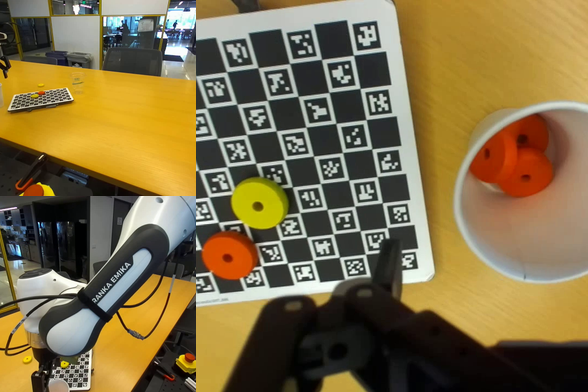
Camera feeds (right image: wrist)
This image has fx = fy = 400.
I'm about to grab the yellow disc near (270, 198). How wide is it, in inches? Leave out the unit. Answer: 1.5
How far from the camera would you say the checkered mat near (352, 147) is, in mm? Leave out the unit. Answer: 267
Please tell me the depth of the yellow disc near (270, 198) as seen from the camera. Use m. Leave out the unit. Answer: 0.270
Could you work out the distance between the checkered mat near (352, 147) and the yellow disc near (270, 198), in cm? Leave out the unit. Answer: 6.6
